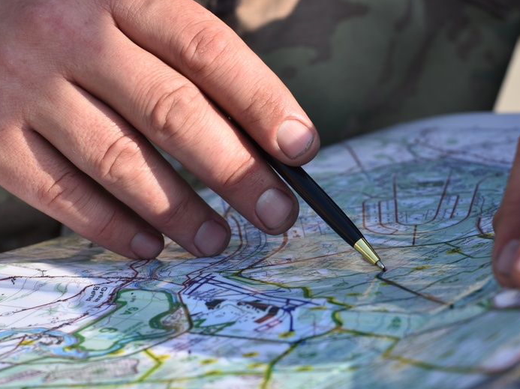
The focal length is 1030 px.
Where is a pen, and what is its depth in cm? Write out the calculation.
Position in the image: (323, 207)
Edge pixels: (256, 144), (385, 268)
Size in the image = √((385 − 256)² + (268 − 144)²) = 179 px
True size ≈ 5.2 cm
Depth = focal length × true size / size in the image = 1030 × 5.2 / 179 = 29.9 cm
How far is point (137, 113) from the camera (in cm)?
29.9
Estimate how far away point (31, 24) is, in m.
0.299
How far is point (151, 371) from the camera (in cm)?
24.3
